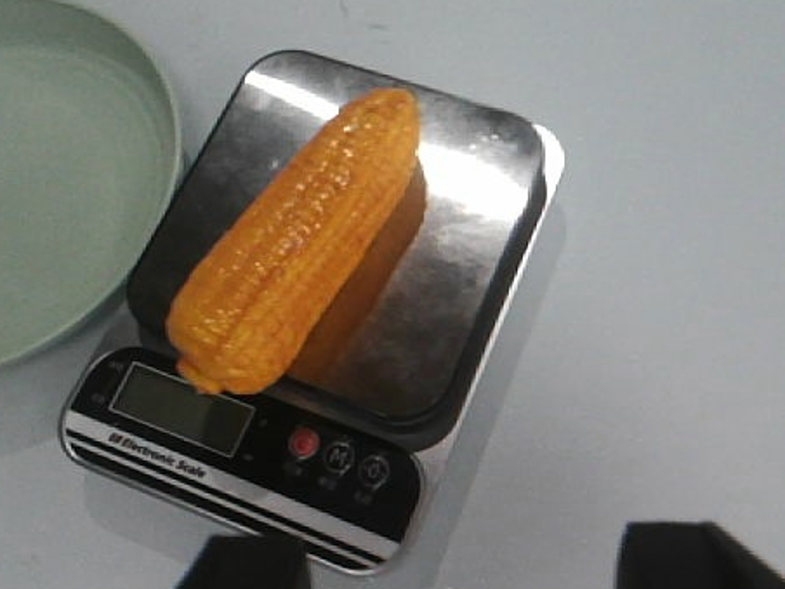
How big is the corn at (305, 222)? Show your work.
Real size ≈ 13.5 cm
Edge pixels: (195, 387), (396, 88)
Size in the image = sqrt((396 - 195)^2 + (387 - 88)^2) = 360 px
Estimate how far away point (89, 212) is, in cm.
38.7
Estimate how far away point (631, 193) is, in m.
0.382
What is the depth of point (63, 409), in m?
0.337
